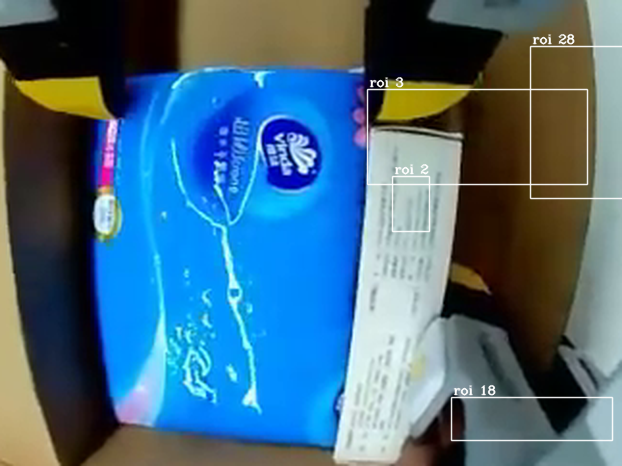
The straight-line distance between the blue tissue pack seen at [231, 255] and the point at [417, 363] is seven centimetres.
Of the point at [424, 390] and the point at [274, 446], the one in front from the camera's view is the point at [424, 390].
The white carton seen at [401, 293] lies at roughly twelve centimetres from the camera.
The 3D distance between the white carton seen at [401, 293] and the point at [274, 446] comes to eight centimetres.
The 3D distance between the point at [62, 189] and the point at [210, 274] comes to six centimetres.
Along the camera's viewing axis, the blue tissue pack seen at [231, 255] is twelve centimetres out.
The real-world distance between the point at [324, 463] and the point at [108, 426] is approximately nine centimetres.
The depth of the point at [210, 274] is twelve centimetres.
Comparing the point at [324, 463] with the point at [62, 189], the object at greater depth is the point at [324, 463].
